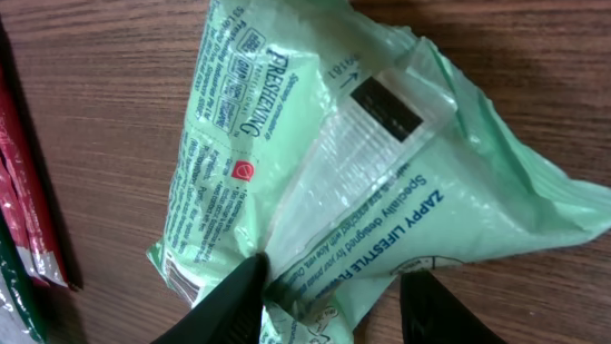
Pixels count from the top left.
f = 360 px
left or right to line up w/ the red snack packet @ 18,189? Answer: left
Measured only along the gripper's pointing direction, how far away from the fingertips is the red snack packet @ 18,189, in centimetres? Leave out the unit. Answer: 6.9
